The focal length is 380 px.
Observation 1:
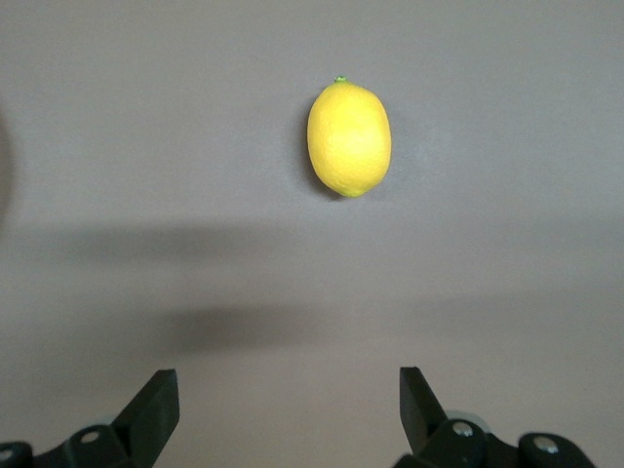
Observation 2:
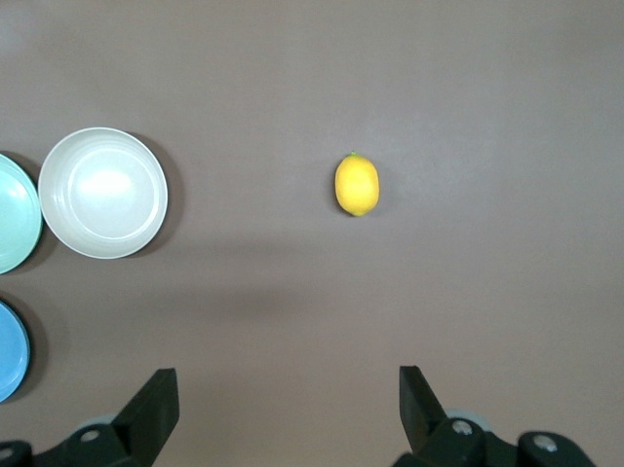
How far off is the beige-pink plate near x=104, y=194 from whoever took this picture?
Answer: 574 mm or so.
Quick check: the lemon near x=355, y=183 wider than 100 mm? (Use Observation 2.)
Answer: no
